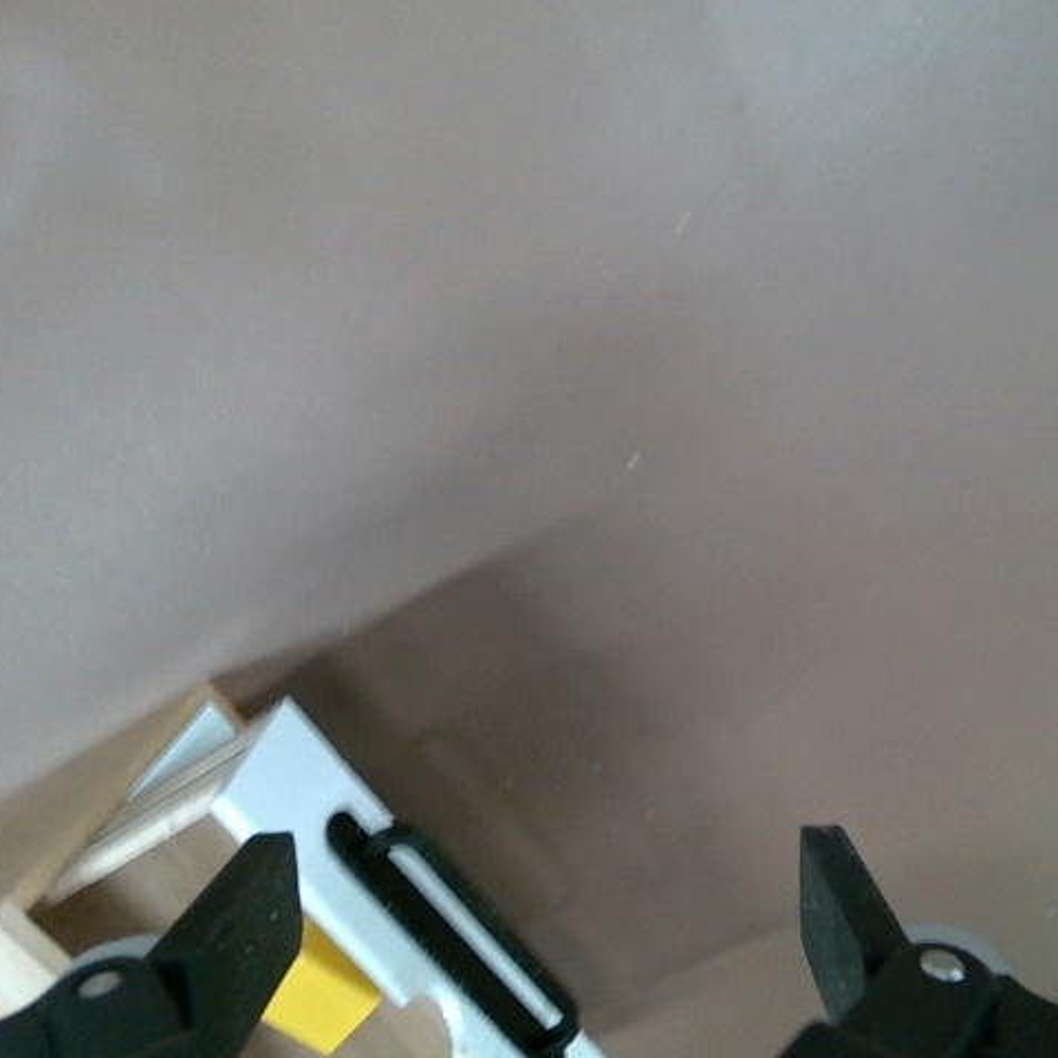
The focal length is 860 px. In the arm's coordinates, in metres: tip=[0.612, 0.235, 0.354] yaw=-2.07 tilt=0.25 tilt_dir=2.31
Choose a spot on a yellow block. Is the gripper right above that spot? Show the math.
Yellow block: pixel (325, 997)
Where the gripper would land: (634, 414)
Offset right in the image ≈ -0.154 m
Offset up in the image ≈ -0.267 m
Image right, in the arm's axes = (cos(yaw), sin(yaw)) = (cos(-2.07), sin(-2.07)) = (-0.479, -0.878)
Image up, in the arm's axes = (-sin(yaw), cos(yaw)) = (0.878, -0.479)
Move = offset right × image right + offset up × image up = -0.154 × (-0.479, -0.878) + (-0.267) × (0.878, -0.479) = (-0.161, 0.263) m
Target = tip + move = (0.612, 0.235) + (-0.161, 0.263) = (0.451, 0.498) m
Distance to move = √((-0.161)² + 0.263²) = 0.308 m
Lined up (within 0.02 m)? 0.308 ≥ 0.02, so no
